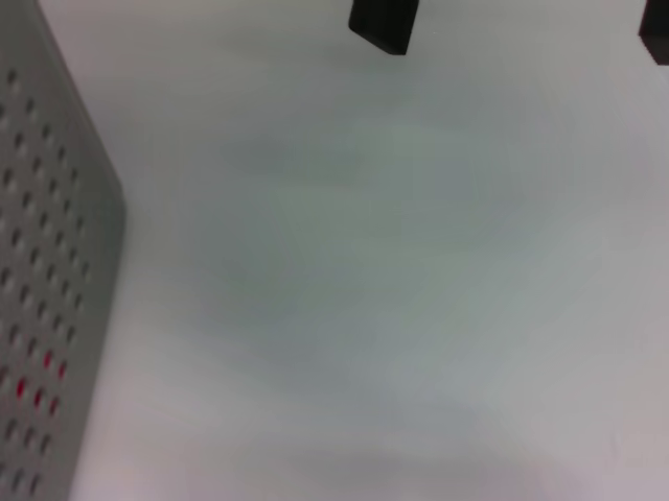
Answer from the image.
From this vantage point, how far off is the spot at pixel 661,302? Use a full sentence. In camera coordinates, the spot at pixel 661,302 has a depth of 22.6 centimeters.
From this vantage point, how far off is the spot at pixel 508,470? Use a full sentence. In camera coordinates, the spot at pixel 508,470 has a depth of 20.2 centimeters.
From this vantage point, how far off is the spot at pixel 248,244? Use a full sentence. In camera coordinates, the spot at pixel 248,244 has a depth of 23.5 centimeters.
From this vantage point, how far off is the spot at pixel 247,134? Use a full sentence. In camera coordinates, the spot at pixel 247,134 has a depth of 25.6 centimeters.
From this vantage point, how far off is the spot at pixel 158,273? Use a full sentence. In camera coordinates, the spot at pixel 158,273 has a depth of 23.0 centimeters.
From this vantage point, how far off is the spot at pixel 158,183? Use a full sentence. In camera coordinates, the spot at pixel 158,183 has a depth of 24.6 centimeters.
